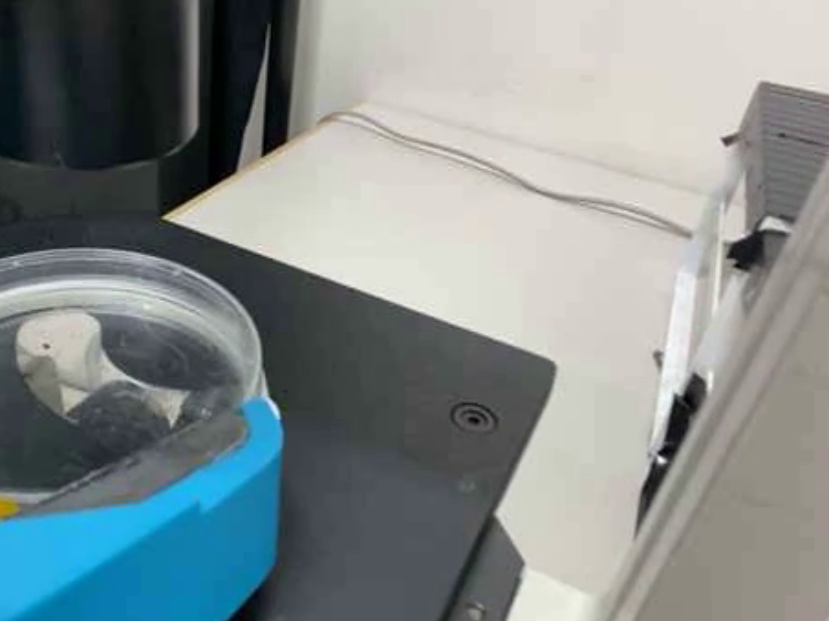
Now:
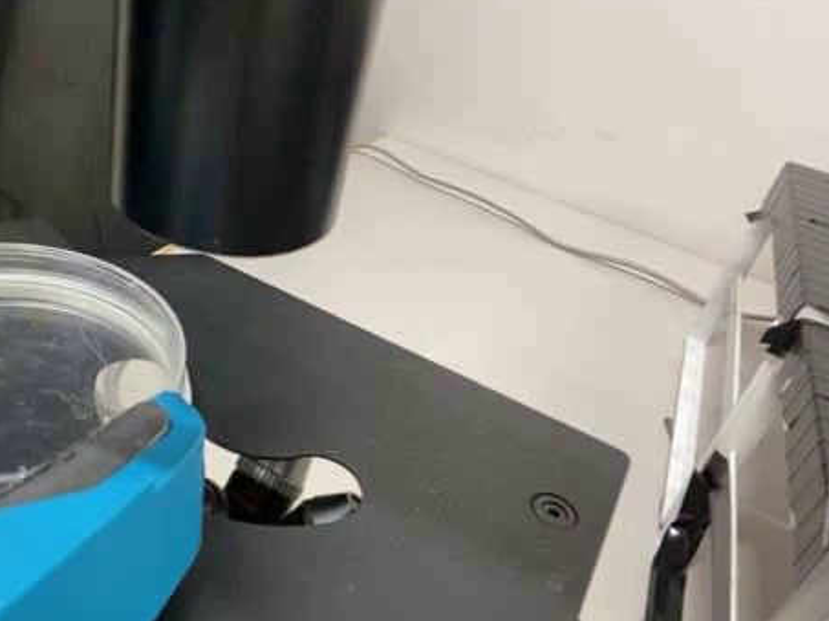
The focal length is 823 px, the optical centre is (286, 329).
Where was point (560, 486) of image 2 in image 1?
[483, 395]
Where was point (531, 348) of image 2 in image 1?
[517, 295]
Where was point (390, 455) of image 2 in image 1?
[313, 380]
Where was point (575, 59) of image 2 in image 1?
[545, 4]
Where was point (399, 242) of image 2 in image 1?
[382, 204]
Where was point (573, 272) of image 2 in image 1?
[559, 217]
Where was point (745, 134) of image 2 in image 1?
[724, 61]
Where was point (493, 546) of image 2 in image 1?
[409, 455]
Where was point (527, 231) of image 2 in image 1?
[512, 182]
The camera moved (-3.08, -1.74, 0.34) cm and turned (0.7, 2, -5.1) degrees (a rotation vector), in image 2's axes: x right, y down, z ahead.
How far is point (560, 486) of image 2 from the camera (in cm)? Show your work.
Same point in image 1: (483, 395)
Lens distortion: small
Corrected for the turn = (483, 395) rotated by (-0.7, -2, 5.1) degrees = (446, 420)
Shift in x = 446 - 560 = -114 px
Pixels from centre = 446 - 286 = 160 px
Depth = (focal length × move right - pixels from centre × move ahead) / shift = (823 × (-3.08) - 160 × 0.34) / (-114) = (-2534.84 - 54.4) / (-114) = -2589.24 / (-114) = 22.7 cm
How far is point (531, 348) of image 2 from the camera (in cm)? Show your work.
Same point in image 1: (517, 295)
Lens distortion: small
Corrected for the turn = (517, 295) rotated by (-0.7, -2, 5.1) degrees = (488, 325)
Shift in x = 488 - 531 = -43 px
Pixels from centre = 488 - 286 = 202 px
Depth = (focal length × move right - pixels from centre × move ahead) / shift = (823 × (-3.08) - 202 × 0.34) / (-43) = (-2534.84 - 68.68) / (-43) = -2603.52 / (-43) = 60.5 cm
